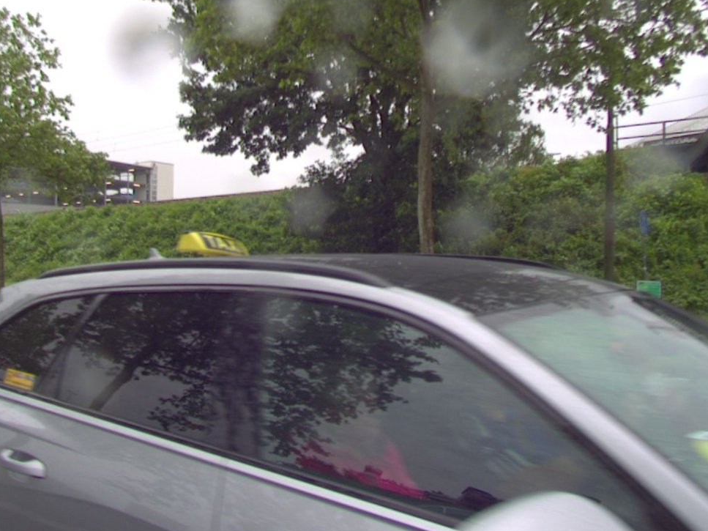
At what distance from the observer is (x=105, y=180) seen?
28528 millimetres

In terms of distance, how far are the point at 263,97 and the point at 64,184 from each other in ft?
32.9

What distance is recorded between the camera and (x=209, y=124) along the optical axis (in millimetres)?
25725

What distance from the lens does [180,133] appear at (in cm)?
2784

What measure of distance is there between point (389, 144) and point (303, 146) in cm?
310

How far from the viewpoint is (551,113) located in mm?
18621

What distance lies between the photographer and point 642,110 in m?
15.0

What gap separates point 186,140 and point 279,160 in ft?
17.5

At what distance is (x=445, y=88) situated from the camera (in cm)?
1775

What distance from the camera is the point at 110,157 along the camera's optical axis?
28424 millimetres

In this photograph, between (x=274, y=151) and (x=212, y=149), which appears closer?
(x=274, y=151)

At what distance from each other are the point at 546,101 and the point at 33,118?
58.3ft

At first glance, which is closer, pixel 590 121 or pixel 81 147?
pixel 590 121

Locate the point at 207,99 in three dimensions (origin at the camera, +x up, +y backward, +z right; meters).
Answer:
(5.33, -23.70, -4.88)

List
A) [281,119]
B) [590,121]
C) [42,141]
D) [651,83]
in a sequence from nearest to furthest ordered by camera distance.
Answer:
[651,83]
[590,121]
[281,119]
[42,141]

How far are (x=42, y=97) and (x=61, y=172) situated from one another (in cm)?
275

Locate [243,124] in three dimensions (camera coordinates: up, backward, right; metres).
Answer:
(5.59, -29.57, -4.57)

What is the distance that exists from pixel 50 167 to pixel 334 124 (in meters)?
10.1

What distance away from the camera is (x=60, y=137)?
24396 millimetres

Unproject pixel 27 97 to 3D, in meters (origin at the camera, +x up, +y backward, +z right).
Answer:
(6.00, -25.58, -11.97)

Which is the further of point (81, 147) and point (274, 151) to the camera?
point (81, 147)

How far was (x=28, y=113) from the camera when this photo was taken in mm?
26946

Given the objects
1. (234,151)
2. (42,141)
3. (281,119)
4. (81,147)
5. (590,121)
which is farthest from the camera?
(234,151)
